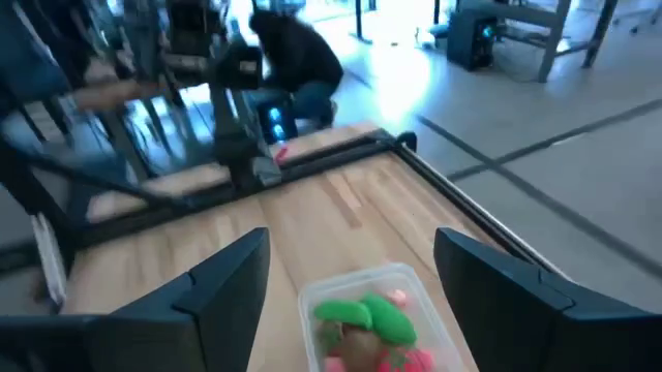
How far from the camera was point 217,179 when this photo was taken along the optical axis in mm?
819

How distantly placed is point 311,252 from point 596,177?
2308 millimetres

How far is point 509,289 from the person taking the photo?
7.1 cm

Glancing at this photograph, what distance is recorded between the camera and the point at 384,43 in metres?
4.77

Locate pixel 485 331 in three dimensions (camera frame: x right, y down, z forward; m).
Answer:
(0.037, 0.035, 0.080)

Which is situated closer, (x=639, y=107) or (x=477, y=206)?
(x=477, y=206)

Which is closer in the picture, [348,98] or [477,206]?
[477,206]

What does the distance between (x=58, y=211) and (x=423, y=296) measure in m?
0.67

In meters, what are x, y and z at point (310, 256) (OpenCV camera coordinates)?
(-0.035, 0.126, 0.605)

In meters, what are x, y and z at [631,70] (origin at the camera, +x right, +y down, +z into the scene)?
(3.014, -1.162, 3.334)

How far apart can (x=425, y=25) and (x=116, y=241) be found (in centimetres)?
474.5

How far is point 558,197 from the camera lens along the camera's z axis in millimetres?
2007

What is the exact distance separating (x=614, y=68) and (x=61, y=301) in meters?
4.64

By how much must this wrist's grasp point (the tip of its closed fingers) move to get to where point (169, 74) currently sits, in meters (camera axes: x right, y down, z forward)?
(-0.218, -0.163, 0.321)

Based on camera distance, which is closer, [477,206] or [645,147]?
[477,206]

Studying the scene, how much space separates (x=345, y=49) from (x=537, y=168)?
10.945ft

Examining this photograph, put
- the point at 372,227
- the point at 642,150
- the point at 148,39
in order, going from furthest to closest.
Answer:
the point at 642,150
the point at 372,227
the point at 148,39

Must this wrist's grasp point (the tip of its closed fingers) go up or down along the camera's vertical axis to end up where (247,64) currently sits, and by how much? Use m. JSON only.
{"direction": "up", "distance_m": 0.180}

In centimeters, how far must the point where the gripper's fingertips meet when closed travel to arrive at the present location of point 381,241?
52.4

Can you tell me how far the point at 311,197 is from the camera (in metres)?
0.74

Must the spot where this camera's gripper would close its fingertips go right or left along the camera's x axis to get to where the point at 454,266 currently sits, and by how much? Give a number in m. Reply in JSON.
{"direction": "right", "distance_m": 0.024}

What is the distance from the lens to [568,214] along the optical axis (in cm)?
189.2

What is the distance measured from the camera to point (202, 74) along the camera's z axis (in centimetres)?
43.8

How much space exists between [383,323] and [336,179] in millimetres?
405

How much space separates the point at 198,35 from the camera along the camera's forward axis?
1.404 ft

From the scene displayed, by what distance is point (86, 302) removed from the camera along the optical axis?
0.57 meters

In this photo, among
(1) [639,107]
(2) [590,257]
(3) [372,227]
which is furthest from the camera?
(1) [639,107]
